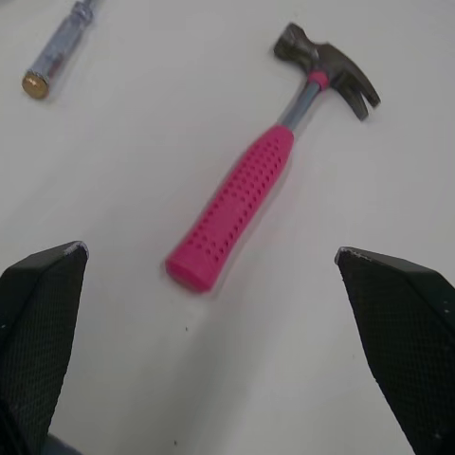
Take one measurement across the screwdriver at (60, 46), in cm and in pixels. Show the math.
Real size ~ 1.3 cm
Endpoints: (49, 40), (70, 53)
Apparent size = sqrt((70 - 49)**2 + (53 - 40)**2) = 25 px
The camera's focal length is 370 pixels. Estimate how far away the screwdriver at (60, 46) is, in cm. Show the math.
Distance = focal length * real size / apparent size = 370 * 1.3 / 25 = 19.2 cm
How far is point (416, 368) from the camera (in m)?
0.069
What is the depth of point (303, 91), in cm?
21.9
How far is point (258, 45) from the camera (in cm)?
23.6
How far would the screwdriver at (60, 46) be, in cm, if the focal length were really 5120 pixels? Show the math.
Distance = focal length * real size / apparent size = 5120 * 1.3 / 25 = 266.2 cm
